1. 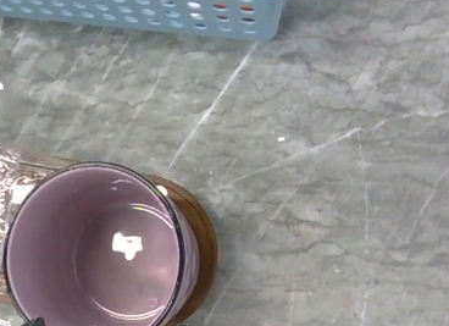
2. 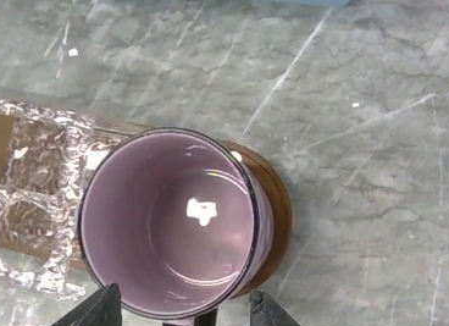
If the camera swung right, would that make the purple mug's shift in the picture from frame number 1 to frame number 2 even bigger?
no
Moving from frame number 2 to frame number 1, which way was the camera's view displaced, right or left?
right
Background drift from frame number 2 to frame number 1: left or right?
left
